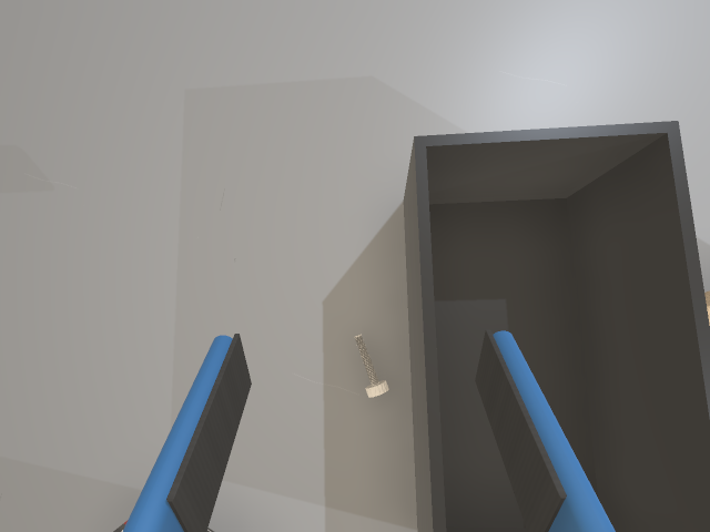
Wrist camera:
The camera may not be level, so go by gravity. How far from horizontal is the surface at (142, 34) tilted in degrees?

0

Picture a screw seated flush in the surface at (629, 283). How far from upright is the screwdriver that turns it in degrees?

90

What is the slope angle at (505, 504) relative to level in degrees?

0

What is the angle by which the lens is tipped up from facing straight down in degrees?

9

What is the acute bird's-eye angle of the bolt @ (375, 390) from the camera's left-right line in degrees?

70

